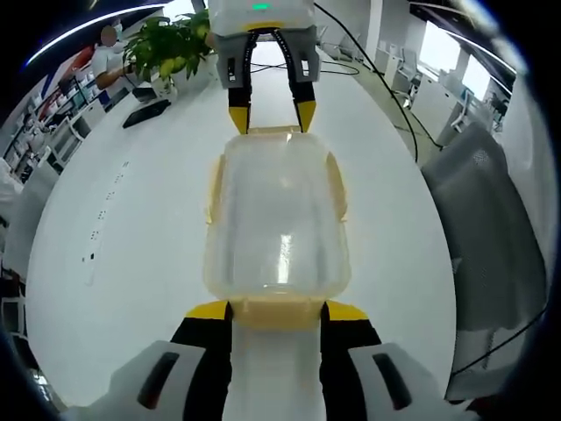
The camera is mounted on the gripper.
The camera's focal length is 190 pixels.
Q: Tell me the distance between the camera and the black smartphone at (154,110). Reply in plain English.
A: The distance between the lens and the black smartphone at (154,110) is 15 inches.
